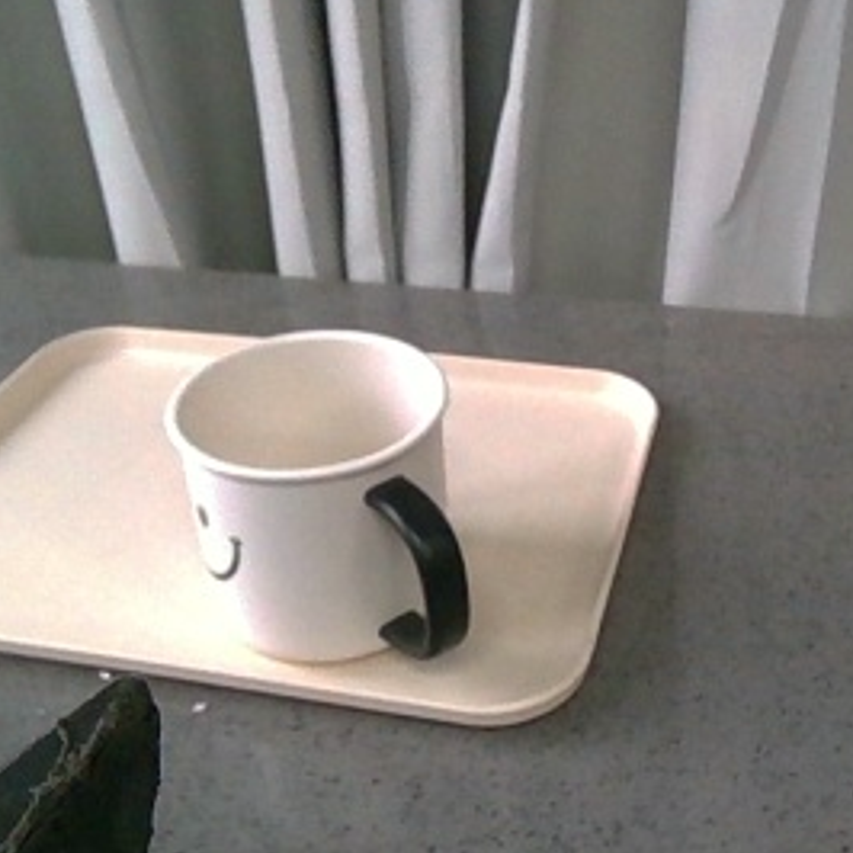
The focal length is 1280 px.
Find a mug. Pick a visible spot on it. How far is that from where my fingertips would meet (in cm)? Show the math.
Where the fingertips would meet: at (684, 722), depth: about 10.0 cm
Mug: at (303, 434), depth: about 47.9 cm
Forward = object depth - fingertip depth = 47.9 - 10.0 = 37.9 cm
Right of the fingertips: about -11.3 cm
Down from the fingertips: about -2.3 cm
Distance = sqrt(forward^2 + right^2 + down^2) = sqrt(37.9^2 + (-11.3)^2 + (-2.3)^2) = 39.6 cm
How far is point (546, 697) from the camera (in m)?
0.423
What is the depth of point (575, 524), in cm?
51.4
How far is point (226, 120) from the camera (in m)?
0.702
